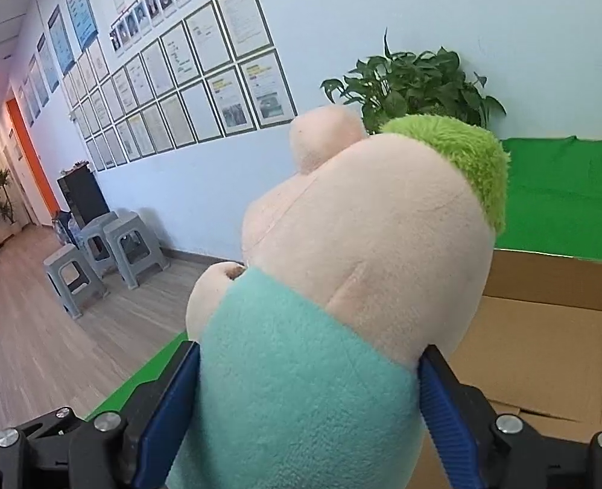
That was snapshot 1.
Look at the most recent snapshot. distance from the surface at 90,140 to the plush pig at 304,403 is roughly 3.25m
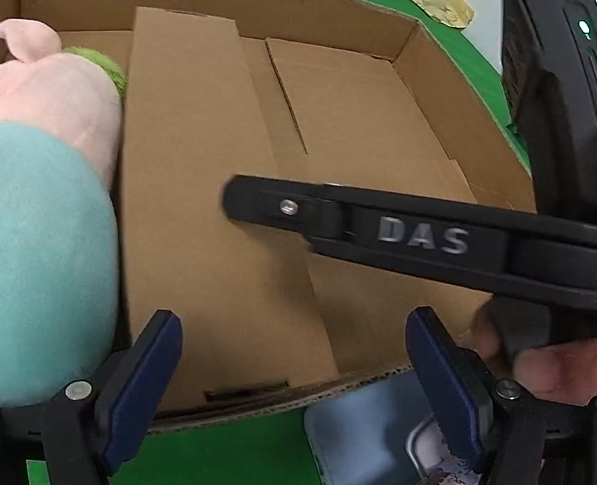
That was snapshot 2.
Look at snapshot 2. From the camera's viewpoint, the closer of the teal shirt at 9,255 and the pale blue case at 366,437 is the teal shirt.
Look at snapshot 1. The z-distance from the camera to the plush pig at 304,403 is 0.09m.
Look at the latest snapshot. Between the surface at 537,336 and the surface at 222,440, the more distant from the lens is the surface at 222,440.
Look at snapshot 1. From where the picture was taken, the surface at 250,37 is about 1.32m away.
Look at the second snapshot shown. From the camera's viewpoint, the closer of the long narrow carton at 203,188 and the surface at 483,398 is the surface at 483,398.
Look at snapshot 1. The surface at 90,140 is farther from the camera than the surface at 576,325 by 2.33m.
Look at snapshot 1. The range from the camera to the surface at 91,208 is 3.03m.
